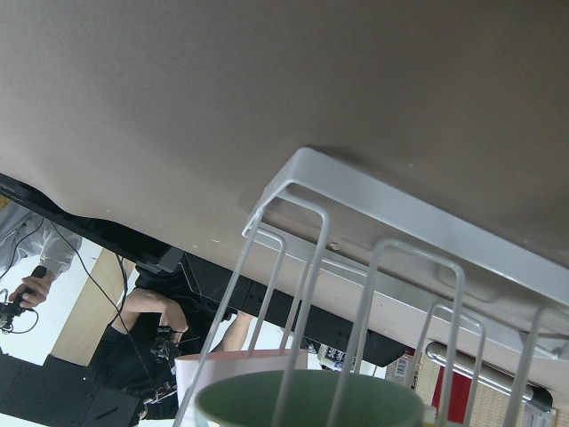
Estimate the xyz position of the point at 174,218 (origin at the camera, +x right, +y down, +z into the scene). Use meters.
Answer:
(-0.100, 0.002, 0.375)

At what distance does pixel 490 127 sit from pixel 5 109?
0.264 metres

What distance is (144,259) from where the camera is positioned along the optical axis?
0.593 metres

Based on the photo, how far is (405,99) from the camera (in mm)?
107

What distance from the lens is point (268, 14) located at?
97 millimetres

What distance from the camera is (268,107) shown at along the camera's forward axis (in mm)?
136

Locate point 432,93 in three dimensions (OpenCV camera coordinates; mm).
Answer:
(36, -30, 102)

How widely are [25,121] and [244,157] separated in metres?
0.161

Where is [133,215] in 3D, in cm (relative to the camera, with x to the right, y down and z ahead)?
(-16.1, 0.0, 44.1)

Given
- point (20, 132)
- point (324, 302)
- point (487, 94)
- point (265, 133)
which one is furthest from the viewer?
point (324, 302)

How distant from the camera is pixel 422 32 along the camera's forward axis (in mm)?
85

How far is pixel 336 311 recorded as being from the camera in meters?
0.588

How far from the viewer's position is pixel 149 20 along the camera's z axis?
0.115 metres

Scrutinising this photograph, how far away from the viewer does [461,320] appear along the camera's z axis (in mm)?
285

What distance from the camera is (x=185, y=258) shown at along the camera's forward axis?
0.582 metres

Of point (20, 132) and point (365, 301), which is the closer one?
point (365, 301)

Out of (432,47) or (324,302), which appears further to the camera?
(324,302)

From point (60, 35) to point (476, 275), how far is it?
21.6 centimetres

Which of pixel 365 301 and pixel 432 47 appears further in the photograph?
pixel 365 301

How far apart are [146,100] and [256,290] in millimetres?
467

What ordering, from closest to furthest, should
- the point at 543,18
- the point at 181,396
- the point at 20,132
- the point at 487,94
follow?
the point at 543,18 < the point at 487,94 < the point at 181,396 < the point at 20,132

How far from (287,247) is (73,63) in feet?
0.532
